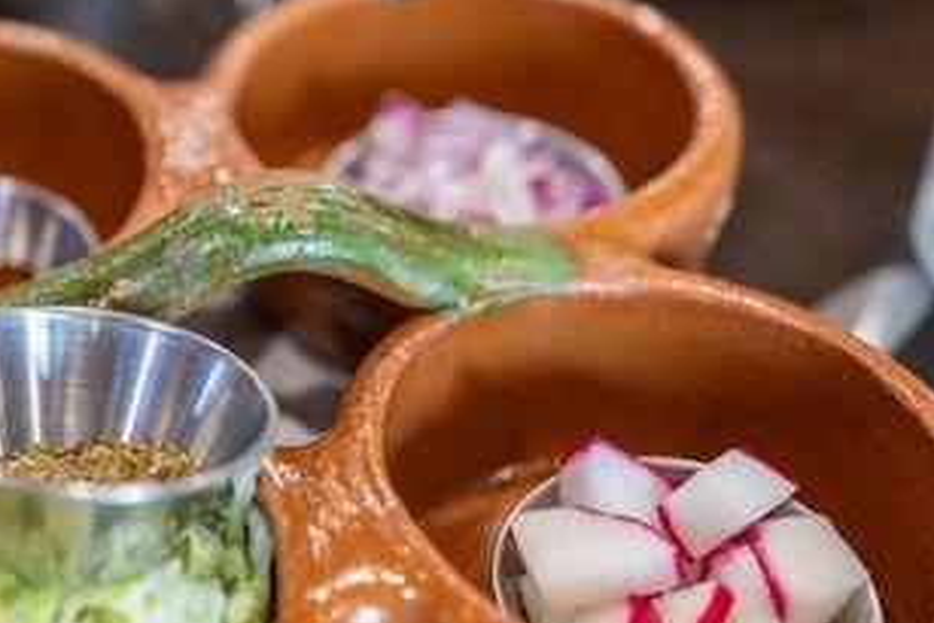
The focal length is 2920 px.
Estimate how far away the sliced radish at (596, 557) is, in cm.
51.8
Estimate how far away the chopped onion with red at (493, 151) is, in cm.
63.6
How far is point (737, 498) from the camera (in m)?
0.528
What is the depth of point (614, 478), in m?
0.537
